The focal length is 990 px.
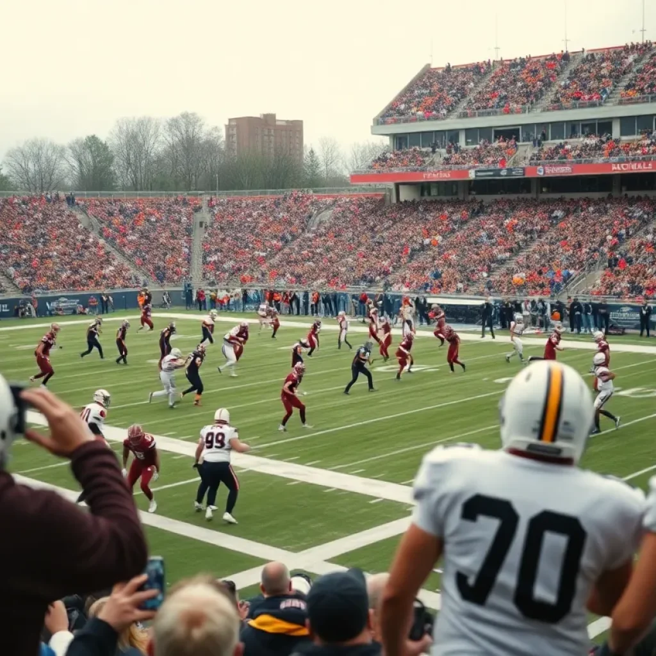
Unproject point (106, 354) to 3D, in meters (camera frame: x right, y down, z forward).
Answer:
(-6.41, 0.77, 28.53)

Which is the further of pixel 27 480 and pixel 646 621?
pixel 27 480

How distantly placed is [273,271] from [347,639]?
4400 cm

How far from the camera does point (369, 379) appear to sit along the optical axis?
21.2 meters

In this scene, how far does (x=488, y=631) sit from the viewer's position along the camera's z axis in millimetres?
2559

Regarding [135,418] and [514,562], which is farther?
[135,418]

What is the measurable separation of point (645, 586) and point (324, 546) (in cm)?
891

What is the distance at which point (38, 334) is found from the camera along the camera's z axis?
34719mm

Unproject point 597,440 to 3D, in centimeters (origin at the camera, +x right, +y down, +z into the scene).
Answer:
(443, 185, 1627)

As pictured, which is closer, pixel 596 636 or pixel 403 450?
pixel 596 636

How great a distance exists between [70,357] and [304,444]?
13555mm

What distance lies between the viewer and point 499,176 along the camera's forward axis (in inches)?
1729

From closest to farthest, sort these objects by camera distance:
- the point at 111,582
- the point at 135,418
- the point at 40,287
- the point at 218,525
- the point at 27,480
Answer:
1. the point at 111,582
2. the point at 218,525
3. the point at 27,480
4. the point at 135,418
5. the point at 40,287

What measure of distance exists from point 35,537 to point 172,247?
48899mm

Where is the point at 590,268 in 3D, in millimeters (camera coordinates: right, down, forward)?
(9779, -2209, 36844)

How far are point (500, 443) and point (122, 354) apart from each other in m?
13.2

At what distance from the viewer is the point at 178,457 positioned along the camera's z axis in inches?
617

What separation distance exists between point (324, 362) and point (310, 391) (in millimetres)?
4550

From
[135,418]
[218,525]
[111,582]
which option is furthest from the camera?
[135,418]

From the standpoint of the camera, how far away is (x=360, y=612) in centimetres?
322

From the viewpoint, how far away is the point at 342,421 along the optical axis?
18.1 metres

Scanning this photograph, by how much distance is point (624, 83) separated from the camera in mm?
44188

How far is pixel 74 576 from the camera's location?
227cm
